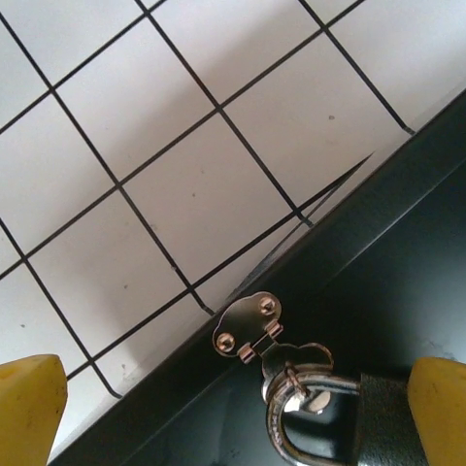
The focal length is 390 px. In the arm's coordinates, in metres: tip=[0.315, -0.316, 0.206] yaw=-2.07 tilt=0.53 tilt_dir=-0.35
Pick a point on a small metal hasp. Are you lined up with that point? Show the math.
Small metal hasp: pixel (249, 327)
Going straight down, the gripper lands at: (242, 354)
Offset right in the image ≈ 0.002 m
Offset up in the image ≈ 0.008 m
Image right, in the arm's axes = (cos(yaw), sin(yaw)) = (cos(-2.07), sin(-2.07)) = (-0.479, -0.878)
Image up, in the arm's axes = (-sin(yaw), cos(yaw)) = (0.878, -0.479)
Move = offset right × image right + offset up × image up = 0.002 × (-0.479, -0.878) + 0.008 × (0.878, -0.479) = (0.006, -0.006) m
New position = tip + move = (0.315, -0.316) + (0.006, -0.006) = (0.321, -0.322) m
Distance to move = √(0.006² + (-0.006)²) = 0.008 m
Lined up (within 0.02 m)? 0.008 < 0.02, so yes
